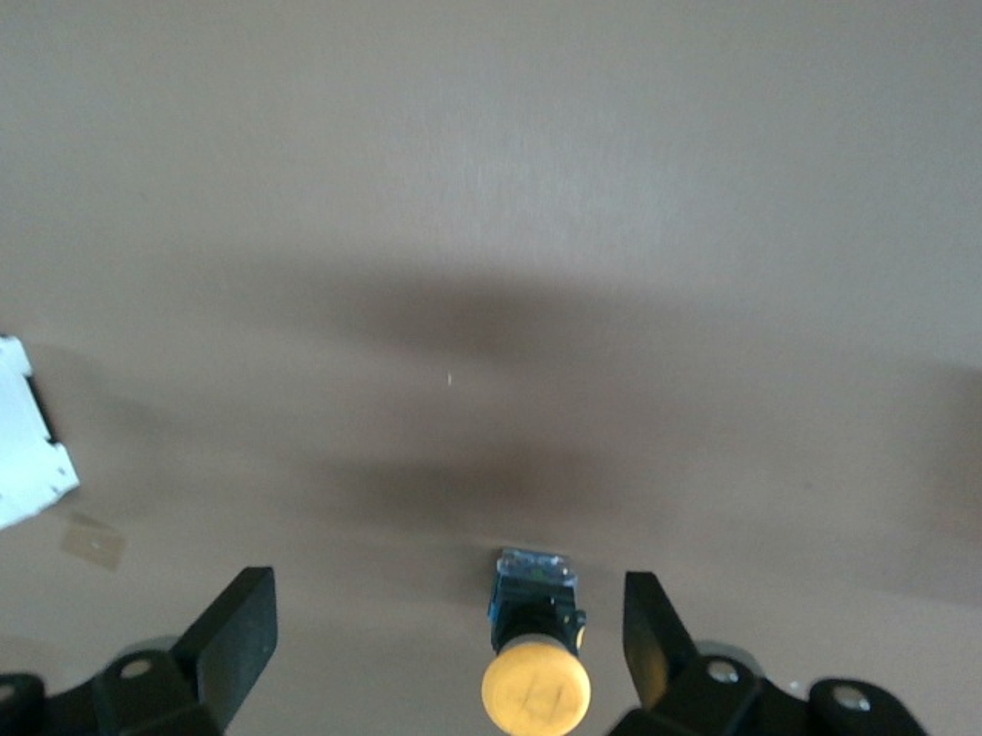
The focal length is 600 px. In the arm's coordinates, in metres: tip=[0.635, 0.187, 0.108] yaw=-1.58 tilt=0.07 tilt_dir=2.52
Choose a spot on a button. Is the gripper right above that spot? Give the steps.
Button: pixel (536, 689)
Spot straight below the gripper: (478, 457)
Offset right in the picture ≈ 0.024 m
Offset up in the picture ≈ -0.061 m
Picture right, in the arm's axes = (cos(yaw), sin(yaw)) = (cos(-1.58), sin(-1.58)) = (-0.009, -1.000)
Picture up, in the arm's axes = (-sin(yaw), cos(yaw)) = (1.000, -0.009)
Move = offset right × picture right + offset up × picture up = 0.024 × (-0.009, -1.000) + (-0.061) × (1.000, -0.009) = (-0.061, -0.023) m
New position = tip + move = (0.635, 0.187) + (-0.061, -0.023) = (0.574, 0.164) m
Length of the move = √((-0.061)² + (-0.023)²) = 0.065 m
Lined up (within 0.02 m)? 0.065 ≥ 0.02, so no
